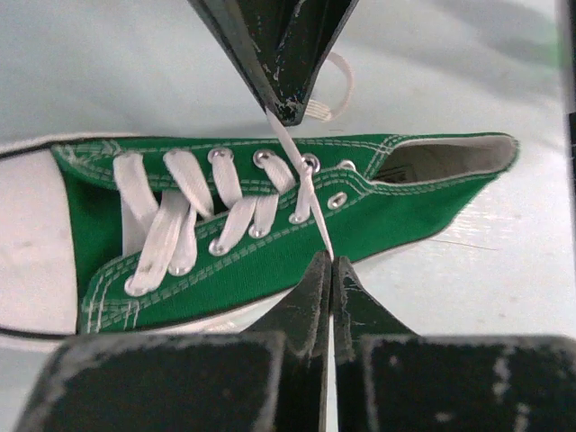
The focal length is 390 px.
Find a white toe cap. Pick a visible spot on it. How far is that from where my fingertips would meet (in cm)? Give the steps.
Where the fingertips would meet: pixel (332, 263), depth ~ 14.9 cm
White toe cap: pixel (13, 242), depth ~ 15.1 cm
Ahead = object depth - fingertip depth = 15.1 - 14.9 = 0.2 cm
Right of the fingertips ~ -12.6 cm
Down from the fingertips ~ -0.8 cm
Straight-line distance = sqrt(ahead**2 + right**2 + down**2) = sqrt(0.2**2 + (-12.6)**2 + (-0.8)**2) = 12.6 cm
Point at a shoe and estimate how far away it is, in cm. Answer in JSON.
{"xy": [85, 258], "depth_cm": 15.1}
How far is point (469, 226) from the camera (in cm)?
28.3
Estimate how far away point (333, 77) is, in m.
0.250
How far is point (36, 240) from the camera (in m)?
0.151
